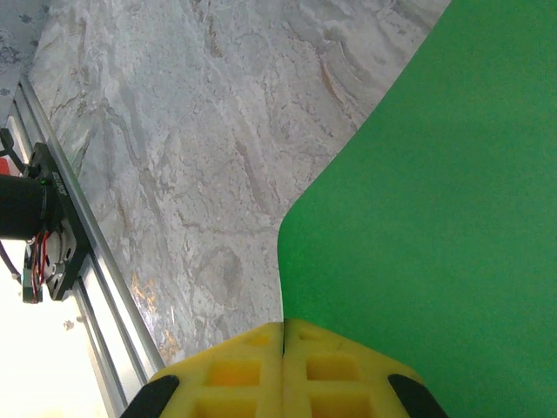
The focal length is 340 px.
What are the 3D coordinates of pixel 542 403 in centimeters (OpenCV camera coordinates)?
(6.8, 5.0, 8.7)

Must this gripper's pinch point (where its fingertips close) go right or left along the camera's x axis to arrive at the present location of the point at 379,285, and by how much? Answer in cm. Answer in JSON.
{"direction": "right", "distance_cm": 3.1}

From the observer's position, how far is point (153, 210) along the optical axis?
9.03 inches

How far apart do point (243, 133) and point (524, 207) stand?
131 mm

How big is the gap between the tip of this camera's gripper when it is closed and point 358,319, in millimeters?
29

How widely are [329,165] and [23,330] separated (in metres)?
0.415

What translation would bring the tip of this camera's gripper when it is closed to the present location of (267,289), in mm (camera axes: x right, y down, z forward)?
(-7, 2, 63)

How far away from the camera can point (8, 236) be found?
316 millimetres

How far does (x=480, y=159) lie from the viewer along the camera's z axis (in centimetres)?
10.0

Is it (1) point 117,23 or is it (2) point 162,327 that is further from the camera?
(1) point 117,23

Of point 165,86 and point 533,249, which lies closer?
point 533,249

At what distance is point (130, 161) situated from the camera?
0.850 ft

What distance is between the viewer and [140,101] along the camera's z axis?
0.853ft

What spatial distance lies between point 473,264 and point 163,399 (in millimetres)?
84

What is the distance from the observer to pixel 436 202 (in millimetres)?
104

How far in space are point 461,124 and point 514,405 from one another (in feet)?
0.265

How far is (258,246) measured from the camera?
0.164 metres

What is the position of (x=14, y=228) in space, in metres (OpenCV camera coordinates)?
(-0.247, 0.018, 0.313)

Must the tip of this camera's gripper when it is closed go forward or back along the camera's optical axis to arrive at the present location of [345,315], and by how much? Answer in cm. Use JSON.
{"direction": "forward", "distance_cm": 1.8}

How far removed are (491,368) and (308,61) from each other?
0.452 feet

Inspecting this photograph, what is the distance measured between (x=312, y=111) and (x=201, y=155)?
0.079 metres

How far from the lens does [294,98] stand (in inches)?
6.32

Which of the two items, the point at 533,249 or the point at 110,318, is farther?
the point at 110,318

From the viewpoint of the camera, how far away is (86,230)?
29.8 centimetres

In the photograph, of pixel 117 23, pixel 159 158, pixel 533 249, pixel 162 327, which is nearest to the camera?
pixel 533 249

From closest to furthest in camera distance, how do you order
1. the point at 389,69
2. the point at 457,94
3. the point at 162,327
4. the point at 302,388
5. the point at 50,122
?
the point at 302,388, the point at 457,94, the point at 389,69, the point at 162,327, the point at 50,122

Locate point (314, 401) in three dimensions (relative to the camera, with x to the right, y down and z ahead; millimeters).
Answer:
(6, 33, 57)
